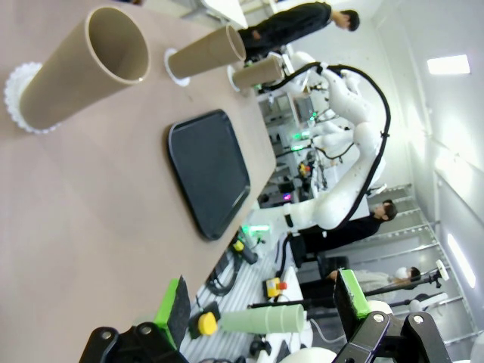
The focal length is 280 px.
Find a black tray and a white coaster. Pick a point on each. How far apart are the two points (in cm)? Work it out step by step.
Black tray: at (204, 150), depth ≈ 65.1 cm
White coaster: at (184, 82), depth ≈ 61.8 cm
Difference in the image plane ≈ 16.9 cm
Depth difference = 65.1 − 61.8 = 3.3 cm
Straight-line distance = √(difference in the image plane² + depth difference²) = √(16.9² + 3.3²) = 17.2 cm
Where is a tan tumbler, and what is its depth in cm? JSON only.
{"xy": [101, 41], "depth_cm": 24.2}
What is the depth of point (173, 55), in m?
0.565
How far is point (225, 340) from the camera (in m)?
0.799
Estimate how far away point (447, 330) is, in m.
2.223
